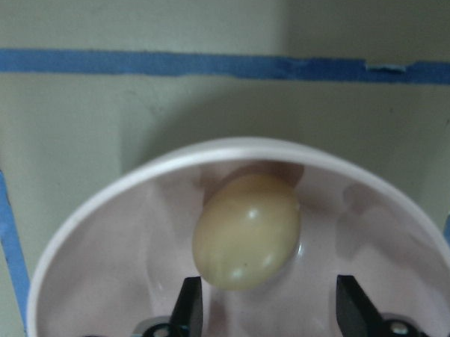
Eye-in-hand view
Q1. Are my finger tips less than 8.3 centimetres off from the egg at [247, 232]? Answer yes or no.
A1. Yes.

